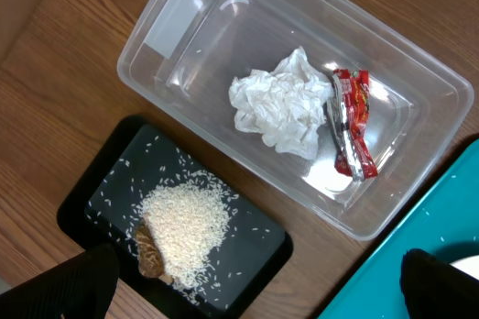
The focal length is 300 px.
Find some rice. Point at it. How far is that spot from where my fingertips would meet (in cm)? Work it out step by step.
Where the fingertips would meet: pixel (259, 260), depth ≈ 9.5 cm
Rice: pixel (182, 228), depth ≈ 40.8 cm
Forward = object depth − fingertip depth = 40.8 − 9.5 = 31.3 cm
Right of the fingertips ≈ -10.8 cm
Down from the fingertips ≈ 6.8 cm
Total distance = √(forward² + right² + down²) = √(31.3² + (-10.8)² + 6.8²) = 33.8 cm
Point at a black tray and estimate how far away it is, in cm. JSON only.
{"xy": [95, 191], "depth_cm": 41.9}
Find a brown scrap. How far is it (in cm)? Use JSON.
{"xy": [148, 250], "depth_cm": 40.0}
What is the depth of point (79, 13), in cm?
41.2
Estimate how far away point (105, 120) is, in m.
0.417
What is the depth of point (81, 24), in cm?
41.2
